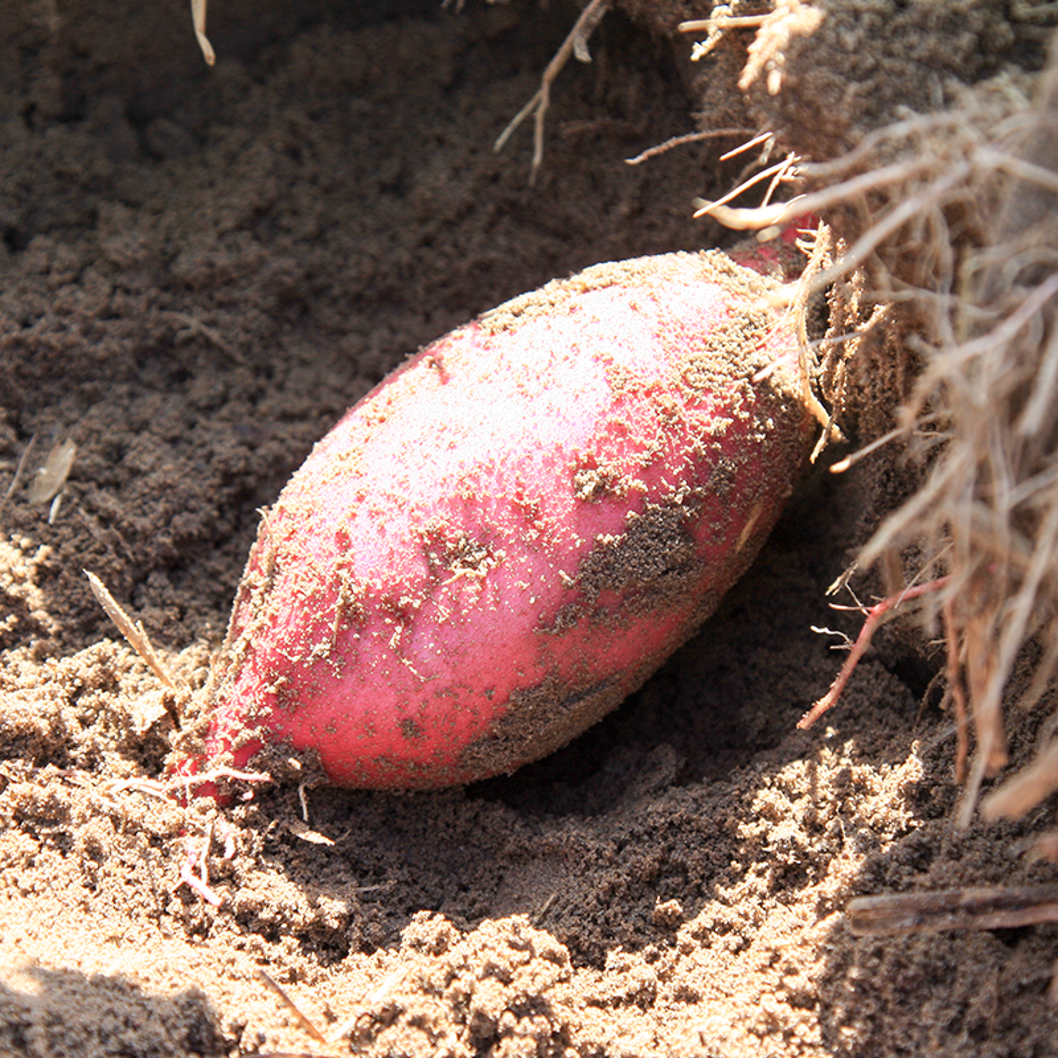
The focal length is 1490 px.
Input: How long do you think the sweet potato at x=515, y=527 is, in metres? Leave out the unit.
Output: 0.140
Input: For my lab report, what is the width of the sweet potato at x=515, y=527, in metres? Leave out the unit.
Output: 0.073
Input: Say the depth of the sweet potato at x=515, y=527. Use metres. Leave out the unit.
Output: 0.271
